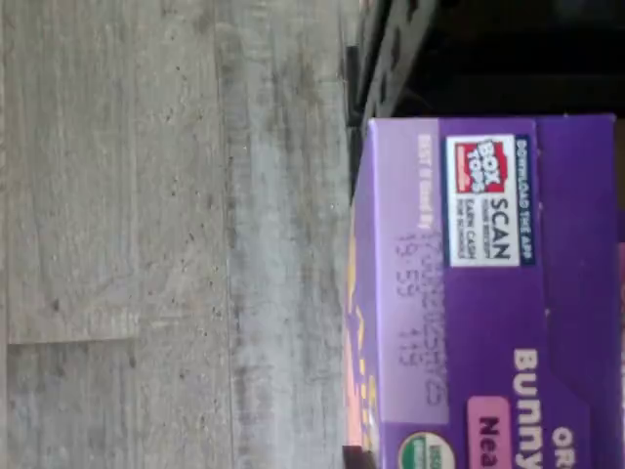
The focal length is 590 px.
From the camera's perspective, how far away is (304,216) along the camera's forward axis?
394 millimetres

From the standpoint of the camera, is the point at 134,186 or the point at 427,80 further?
the point at 134,186

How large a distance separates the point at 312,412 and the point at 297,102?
207 mm

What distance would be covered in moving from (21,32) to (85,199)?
0.123m

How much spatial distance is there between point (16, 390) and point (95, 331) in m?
0.061

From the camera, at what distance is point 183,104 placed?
1.306 feet

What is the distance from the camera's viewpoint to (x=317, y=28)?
40.6 cm

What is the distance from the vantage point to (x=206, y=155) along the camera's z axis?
39.5 cm

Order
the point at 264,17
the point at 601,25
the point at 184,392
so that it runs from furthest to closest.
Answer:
the point at 264,17 → the point at 184,392 → the point at 601,25

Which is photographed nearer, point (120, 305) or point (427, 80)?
point (427, 80)

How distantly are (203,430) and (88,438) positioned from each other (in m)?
0.072

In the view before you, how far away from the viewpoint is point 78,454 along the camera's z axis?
0.374m

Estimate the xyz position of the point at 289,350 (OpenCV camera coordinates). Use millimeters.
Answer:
(-21, 69, 385)

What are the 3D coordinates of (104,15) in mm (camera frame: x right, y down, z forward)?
(-146, -156, 402)

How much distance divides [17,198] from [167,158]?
0.330 feet

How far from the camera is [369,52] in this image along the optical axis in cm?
28.8

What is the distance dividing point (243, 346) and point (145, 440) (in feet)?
0.275

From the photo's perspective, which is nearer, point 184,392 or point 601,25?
point 601,25

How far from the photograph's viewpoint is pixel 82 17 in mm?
401

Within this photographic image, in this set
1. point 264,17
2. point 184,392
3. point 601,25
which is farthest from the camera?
point 264,17

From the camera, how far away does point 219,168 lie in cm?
39.5

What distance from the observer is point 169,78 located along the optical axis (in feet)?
1.310

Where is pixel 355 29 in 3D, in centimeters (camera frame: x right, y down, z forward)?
(2.4, -14.8, 40.7)
